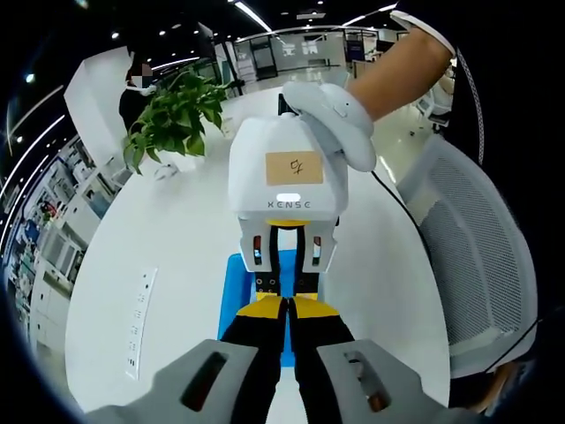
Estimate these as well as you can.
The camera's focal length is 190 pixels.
Out of the surface at (220, 271) and the surface at (347, 324), the one further from the camera is the surface at (220, 271).
Comparing how far the surface at (150, 185) and the surface at (445, 224) are from the camera, the nearer is the surface at (445, 224).
In this image, the depth of the surface at (204, 208) is roughly 0.454 meters.
The surface at (233, 131) is farther from the camera than the surface at (153, 294) by 0.407 meters.
The real-world distance between the surface at (153, 294) and the surface at (347, 324) is approximately 0.391 meters.
